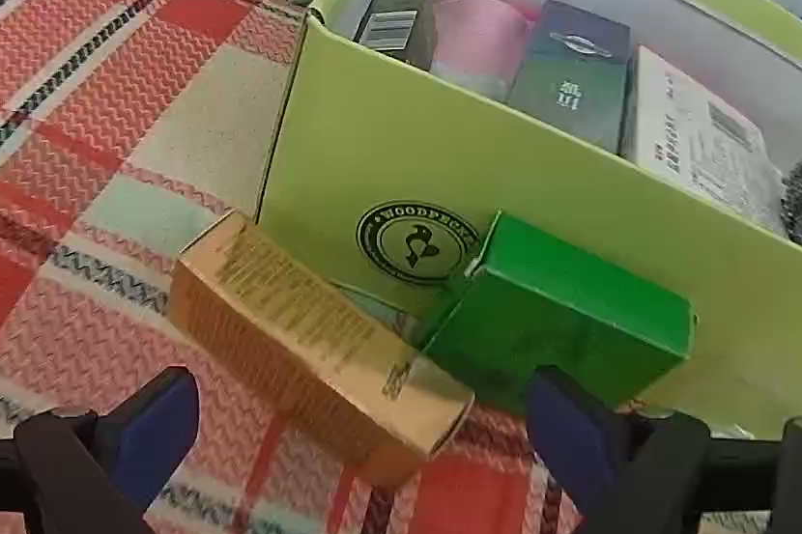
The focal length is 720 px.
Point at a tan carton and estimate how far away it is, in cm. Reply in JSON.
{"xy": [302, 351], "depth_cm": 16.9}
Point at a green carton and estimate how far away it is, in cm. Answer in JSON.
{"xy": [564, 323], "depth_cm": 17.0}
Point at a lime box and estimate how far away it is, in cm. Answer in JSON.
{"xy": [347, 138], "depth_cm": 17.6}
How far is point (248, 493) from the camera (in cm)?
17.1
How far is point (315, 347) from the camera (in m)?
0.17
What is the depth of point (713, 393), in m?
0.20
